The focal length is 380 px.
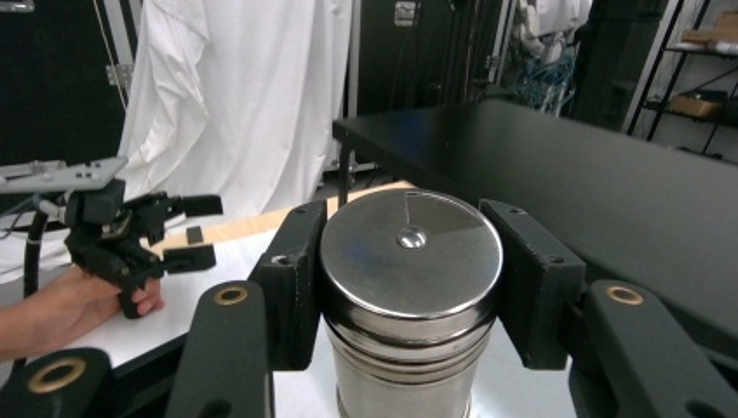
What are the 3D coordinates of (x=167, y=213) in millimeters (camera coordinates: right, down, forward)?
(-212, 6, 397)

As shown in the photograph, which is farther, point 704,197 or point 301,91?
point 301,91

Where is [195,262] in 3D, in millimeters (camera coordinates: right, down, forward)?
(-151, 48, 330)

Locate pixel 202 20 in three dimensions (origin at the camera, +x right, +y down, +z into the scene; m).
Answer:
(-0.633, -0.716, 1.434)

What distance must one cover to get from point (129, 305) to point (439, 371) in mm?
405

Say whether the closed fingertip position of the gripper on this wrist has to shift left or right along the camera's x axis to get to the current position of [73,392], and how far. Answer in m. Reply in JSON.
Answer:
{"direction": "left", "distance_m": 0.047}

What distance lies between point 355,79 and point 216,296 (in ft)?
6.369

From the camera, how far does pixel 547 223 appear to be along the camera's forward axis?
0.172 metres

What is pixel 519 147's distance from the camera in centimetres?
26.4

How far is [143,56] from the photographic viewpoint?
4.588 feet

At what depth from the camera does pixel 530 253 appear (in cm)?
7.5

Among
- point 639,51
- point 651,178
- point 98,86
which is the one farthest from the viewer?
point 639,51

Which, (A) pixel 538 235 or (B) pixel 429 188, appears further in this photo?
(B) pixel 429 188

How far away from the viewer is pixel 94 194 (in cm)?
32.0

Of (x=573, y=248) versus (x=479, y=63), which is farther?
(x=479, y=63)

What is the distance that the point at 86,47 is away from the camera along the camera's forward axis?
4.463 ft

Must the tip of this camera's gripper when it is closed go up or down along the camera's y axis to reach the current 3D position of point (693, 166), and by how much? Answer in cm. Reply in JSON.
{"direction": "up", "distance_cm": 3.4}

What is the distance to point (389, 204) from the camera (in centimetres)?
9.5

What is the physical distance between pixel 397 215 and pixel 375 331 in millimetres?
30

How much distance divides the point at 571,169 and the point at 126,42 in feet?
5.502

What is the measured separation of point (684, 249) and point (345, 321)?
16.2 cm

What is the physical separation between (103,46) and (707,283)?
5.817 feet

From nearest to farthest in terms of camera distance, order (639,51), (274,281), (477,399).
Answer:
(274,281), (477,399), (639,51)

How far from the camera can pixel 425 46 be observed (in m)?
2.016

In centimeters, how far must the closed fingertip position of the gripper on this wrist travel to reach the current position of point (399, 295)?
4.2

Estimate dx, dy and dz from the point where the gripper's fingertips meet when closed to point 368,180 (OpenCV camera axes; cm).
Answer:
(-1.2, -16.2, 203.5)

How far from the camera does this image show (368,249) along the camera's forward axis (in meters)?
0.082
